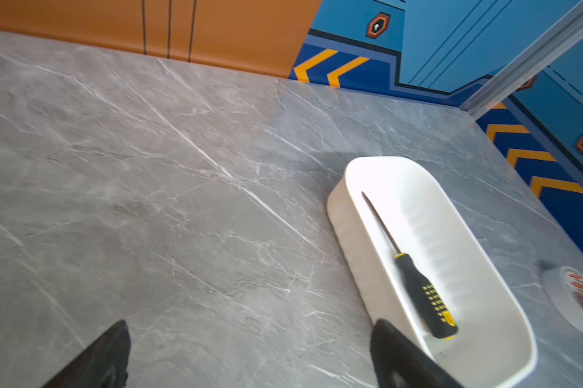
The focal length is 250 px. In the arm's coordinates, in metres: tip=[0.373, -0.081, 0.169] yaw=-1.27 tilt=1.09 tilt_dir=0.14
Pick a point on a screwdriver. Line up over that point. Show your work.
Screwdriver: at (430, 305)
Going straight down, the gripper lands at: (197, 360)
Gap right in the picture ~ 0.264 m
Gap up in the picture ~ 0.051 m
Picture right, in the arm's axes = (cos(yaw), sin(yaw)) = (cos(-1.27), sin(-1.27)) = (0.296, -0.955)
Picture up, in the arm's axes = (-sin(yaw), cos(yaw)) = (0.955, 0.296)
Move = gap right * picture right + gap up * picture up = 0.264 * (0.296, -0.955) + 0.051 * (0.955, 0.296) = (0.127, -0.237) m
Goal = tip + move = (0.373, -0.081) + (0.127, -0.237) = (0.500, -0.318) m
Length of the move = sqrt(0.127**2 + (-0.237)**2) = 0.269 m
Already lined up (within 0.02 m)? 0.269 >= 0.02, so no
